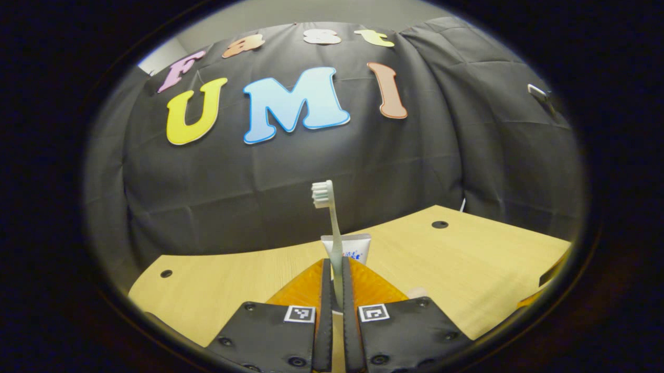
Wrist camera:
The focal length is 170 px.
The camera depth at the white toothpaste tube near (355, 250) is sixteen centimetres.
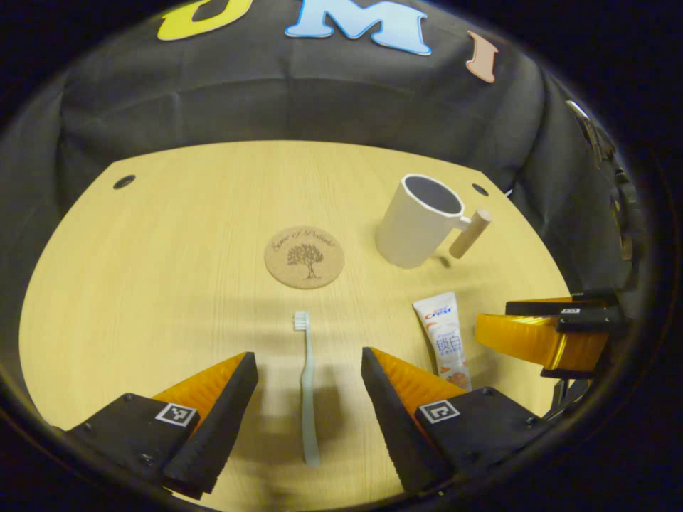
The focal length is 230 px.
The camera depth at the spot at (207, 409) is six centimetres.
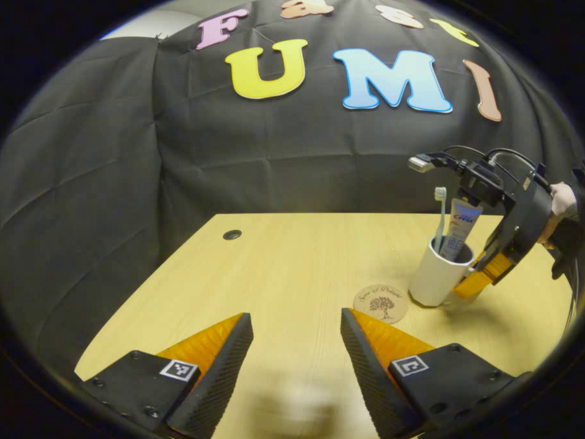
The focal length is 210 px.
The camera depth at the coaster near (381, 303) is thirty-two centimetres.
